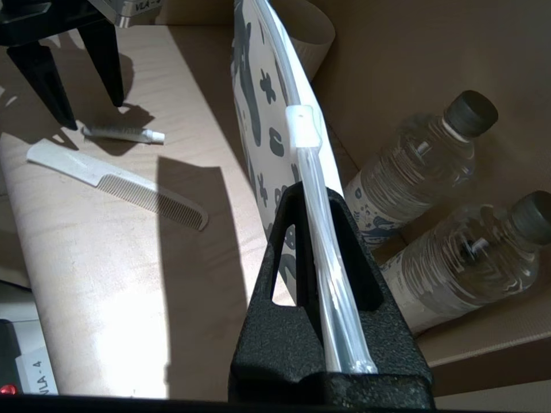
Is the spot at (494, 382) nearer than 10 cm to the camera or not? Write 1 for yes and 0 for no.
0

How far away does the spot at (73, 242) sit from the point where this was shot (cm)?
Approximately 30.0 cm.

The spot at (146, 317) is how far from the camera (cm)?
I'd estimate 29.0 cm.

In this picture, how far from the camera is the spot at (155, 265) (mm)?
Roughly 313 mm from the viewpoint.

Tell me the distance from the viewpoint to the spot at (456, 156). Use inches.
I'd estimate 11.1 in.

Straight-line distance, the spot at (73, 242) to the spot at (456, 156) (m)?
About 0.311 m.

